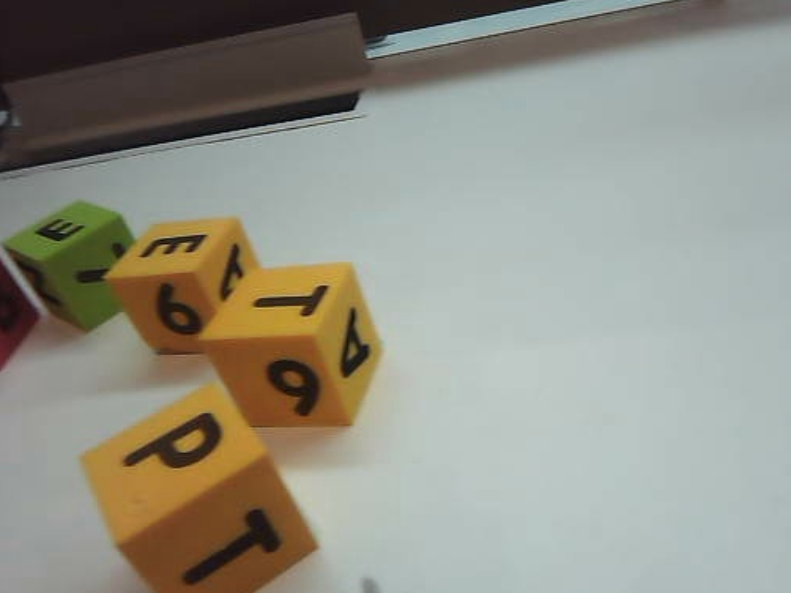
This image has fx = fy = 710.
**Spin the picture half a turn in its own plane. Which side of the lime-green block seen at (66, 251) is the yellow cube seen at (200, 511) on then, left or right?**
left

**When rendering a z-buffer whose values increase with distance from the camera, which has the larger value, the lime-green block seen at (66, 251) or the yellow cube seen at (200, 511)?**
the lime-green block

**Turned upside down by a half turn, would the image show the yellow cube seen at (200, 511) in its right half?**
yes

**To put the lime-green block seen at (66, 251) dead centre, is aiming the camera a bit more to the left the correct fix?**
yes

